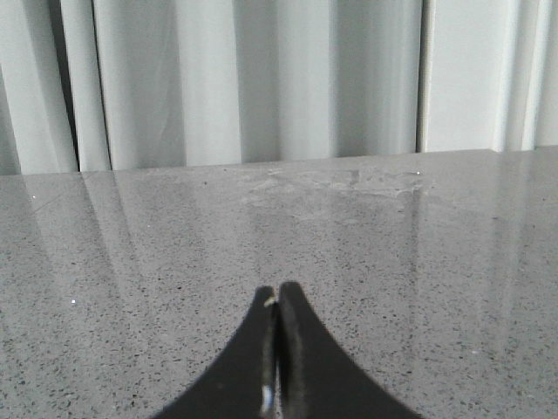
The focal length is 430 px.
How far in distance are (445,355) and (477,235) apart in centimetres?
19.1

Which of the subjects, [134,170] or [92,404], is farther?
[134,170]

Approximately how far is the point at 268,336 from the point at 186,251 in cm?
34.6

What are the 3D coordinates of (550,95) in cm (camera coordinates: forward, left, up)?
(68.4, -43.3, 16.4)

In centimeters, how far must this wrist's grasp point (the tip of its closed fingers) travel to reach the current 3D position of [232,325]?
19.5

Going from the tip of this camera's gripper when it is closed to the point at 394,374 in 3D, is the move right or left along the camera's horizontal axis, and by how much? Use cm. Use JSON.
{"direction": "right", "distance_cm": 6.4}

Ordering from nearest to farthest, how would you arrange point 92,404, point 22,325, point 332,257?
point 92,404
point 22,325
point 332,257

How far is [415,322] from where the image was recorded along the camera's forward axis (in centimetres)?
29.1

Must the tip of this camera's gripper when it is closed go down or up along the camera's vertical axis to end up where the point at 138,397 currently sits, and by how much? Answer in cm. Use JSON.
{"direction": "down", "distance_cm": 7.9}

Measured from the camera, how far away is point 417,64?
0.69m

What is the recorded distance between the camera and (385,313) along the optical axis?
302 mm

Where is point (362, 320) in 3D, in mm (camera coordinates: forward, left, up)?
(296, -59, -83)

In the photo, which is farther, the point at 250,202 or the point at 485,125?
the point at 485,125

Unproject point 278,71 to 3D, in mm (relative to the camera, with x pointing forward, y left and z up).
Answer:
(696, -4, 207)

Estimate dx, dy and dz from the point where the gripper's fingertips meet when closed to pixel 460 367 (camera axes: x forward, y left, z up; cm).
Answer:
(13.3, -10.3, -6.4)

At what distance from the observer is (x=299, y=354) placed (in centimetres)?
7.9

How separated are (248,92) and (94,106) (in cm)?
25.7

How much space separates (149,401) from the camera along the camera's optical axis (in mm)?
239

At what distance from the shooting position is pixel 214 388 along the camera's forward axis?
6.9 centimetres

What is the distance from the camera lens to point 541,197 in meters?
0.50

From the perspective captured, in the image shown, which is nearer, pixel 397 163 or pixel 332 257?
pixel 332 257

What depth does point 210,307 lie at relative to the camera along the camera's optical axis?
0.32 m

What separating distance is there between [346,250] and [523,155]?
17.06 inches

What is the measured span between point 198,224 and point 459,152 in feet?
1.53

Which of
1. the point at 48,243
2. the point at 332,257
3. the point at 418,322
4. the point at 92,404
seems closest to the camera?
the point at 92,404

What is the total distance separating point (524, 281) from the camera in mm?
332
